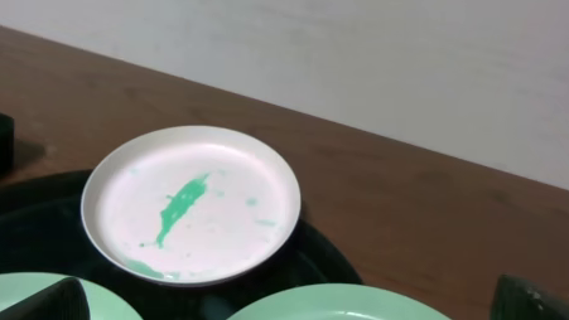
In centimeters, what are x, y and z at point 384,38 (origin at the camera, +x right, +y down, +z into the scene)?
(13.4, -16.4, 55.3)

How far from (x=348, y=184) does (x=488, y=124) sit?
227 millimetres

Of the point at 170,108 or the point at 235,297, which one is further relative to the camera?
the point at 170,108

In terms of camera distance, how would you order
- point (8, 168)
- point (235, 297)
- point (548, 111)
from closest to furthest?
point (235, 297), point (8, 168), point (548, 111)

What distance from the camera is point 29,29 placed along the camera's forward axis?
2.495ft

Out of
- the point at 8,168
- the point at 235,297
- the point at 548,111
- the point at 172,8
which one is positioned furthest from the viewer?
the point at 172,8

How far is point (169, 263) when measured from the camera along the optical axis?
0.315m

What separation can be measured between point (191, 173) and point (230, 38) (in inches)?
12.28

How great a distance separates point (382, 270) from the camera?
0.357m

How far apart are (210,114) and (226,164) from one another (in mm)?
197

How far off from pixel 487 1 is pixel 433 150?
0.668 feet

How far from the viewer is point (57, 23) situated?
2.405ft

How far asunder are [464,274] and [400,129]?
267 millimetres

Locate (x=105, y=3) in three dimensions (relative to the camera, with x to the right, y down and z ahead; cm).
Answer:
(-30.0, -26.3, 68.1)

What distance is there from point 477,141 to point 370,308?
1.205 ft

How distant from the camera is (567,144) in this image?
0.526 m

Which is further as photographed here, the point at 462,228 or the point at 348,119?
the point at 348,119

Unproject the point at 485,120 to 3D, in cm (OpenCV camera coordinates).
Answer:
(26.9, -5.3, 54.9)

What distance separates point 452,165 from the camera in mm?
558

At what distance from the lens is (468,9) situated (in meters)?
0.506

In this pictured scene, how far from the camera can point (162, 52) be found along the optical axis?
26.77 inches

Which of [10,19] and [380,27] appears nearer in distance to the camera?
[380,27]

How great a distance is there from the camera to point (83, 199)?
0.330m
